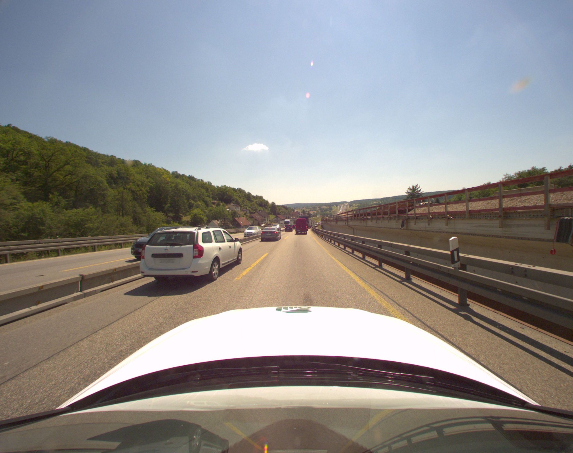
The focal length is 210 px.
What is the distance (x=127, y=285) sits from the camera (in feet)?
18.4

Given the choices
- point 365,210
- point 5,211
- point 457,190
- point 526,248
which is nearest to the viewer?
point 526,248

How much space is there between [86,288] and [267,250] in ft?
30.0

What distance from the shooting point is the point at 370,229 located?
27.3 m

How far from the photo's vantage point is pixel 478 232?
1074 cm

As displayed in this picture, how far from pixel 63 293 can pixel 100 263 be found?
231 inches

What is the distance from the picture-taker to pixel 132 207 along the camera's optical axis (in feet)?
203

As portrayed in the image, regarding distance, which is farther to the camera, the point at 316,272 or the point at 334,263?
the point at 334,263

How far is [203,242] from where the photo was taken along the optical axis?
5.59m

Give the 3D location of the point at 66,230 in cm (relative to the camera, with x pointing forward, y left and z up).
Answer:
(4347, 4538, -113)

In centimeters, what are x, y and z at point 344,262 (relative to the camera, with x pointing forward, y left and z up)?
(882, -223, -151)

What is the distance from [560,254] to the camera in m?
8.28

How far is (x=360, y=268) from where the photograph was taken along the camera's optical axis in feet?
24.4

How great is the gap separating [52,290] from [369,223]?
26423mm

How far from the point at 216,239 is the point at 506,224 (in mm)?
11952

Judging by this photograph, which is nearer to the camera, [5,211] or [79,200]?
[5,211]

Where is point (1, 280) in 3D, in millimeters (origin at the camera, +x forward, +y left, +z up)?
(6311, 8509, -1601)

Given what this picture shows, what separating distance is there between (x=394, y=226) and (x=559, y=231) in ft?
40.9

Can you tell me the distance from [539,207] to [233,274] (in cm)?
1131

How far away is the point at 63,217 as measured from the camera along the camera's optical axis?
44882mm

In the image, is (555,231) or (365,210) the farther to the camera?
(365,210)

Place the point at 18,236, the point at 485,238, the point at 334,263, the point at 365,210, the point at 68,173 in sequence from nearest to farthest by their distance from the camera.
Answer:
the point at 334,263
the point at 485,238
the point at 365,210
the point at 18,236
the point at 68,173

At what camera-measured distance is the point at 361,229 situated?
33.2 metres
